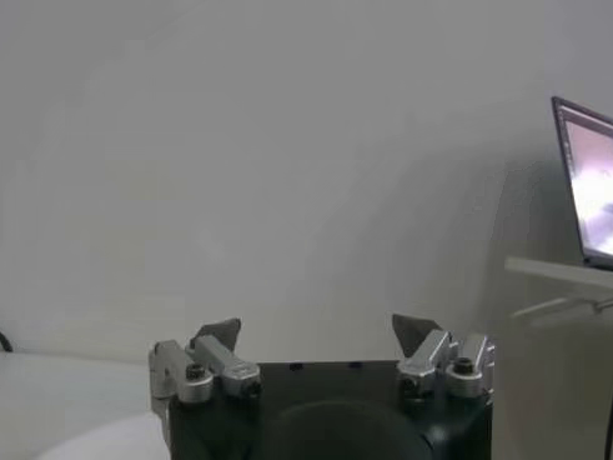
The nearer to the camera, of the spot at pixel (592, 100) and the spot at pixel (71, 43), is the spot at pixel (71, 43).
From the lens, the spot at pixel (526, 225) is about 67.8cm away.
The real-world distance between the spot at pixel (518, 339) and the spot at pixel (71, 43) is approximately 76.9cm.
